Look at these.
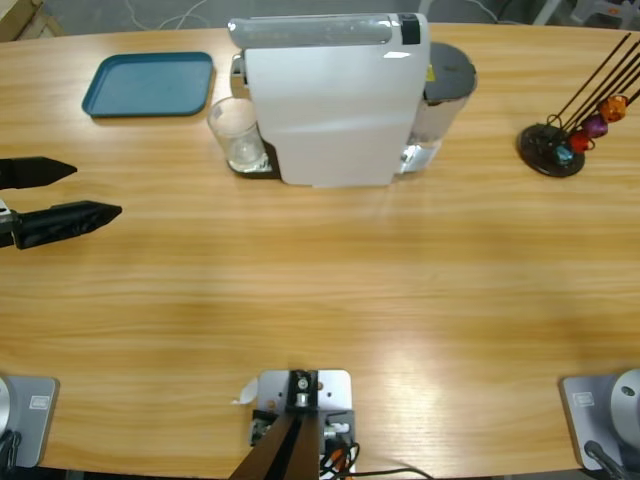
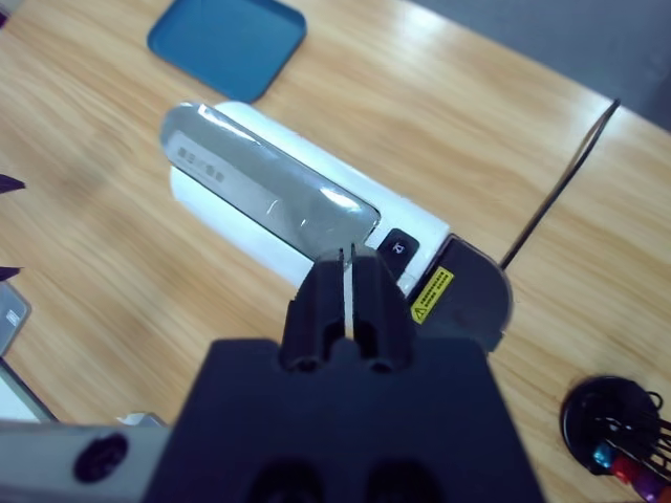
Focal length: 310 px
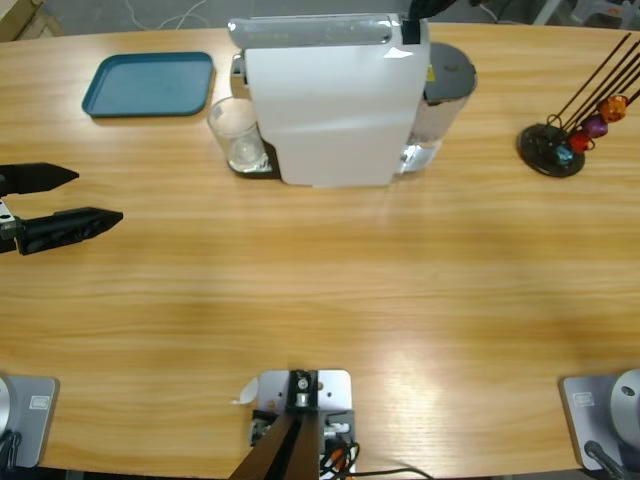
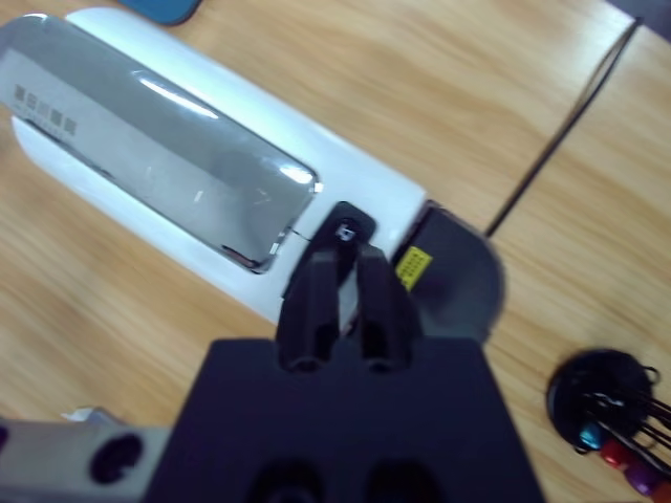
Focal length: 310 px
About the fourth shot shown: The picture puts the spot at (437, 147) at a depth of 13 in.
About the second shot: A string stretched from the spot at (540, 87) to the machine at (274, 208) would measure 17 in.
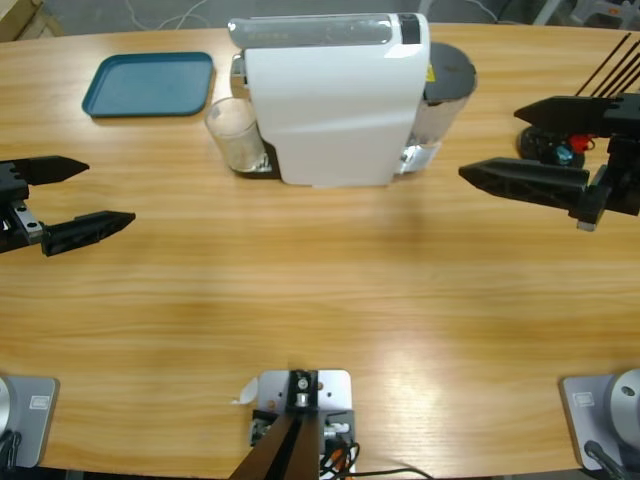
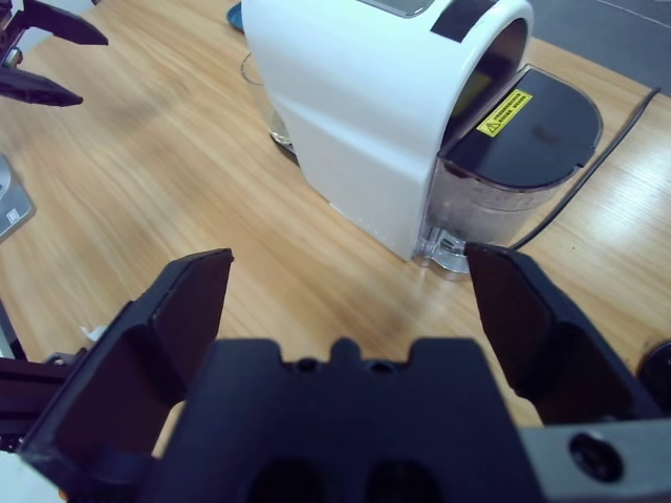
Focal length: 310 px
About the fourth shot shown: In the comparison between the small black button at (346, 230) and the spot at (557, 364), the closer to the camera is the small black button at (346, 230).
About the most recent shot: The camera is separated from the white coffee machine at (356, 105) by 9 in.
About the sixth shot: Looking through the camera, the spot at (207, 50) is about 21 in away.
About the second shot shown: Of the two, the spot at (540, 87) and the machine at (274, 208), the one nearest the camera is the machine at (274, 208).
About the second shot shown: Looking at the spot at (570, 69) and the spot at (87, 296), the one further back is the spot at (570, 69).
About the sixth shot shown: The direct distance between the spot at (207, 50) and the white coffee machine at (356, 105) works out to 19 in.
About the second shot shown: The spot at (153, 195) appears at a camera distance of 18 in.
